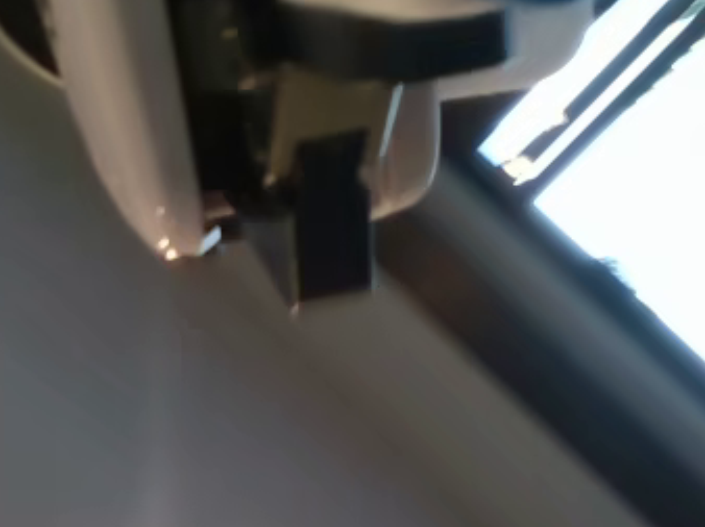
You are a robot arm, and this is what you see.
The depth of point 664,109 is 2.74 m.
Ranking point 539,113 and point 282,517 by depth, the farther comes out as point 539,113.
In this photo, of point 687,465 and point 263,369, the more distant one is point 687,465.
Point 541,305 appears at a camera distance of 2.45 m.
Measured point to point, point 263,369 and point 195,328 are 0.13 m apart.
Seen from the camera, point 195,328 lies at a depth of 1.84 m.
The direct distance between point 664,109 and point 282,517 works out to 1.37 m.
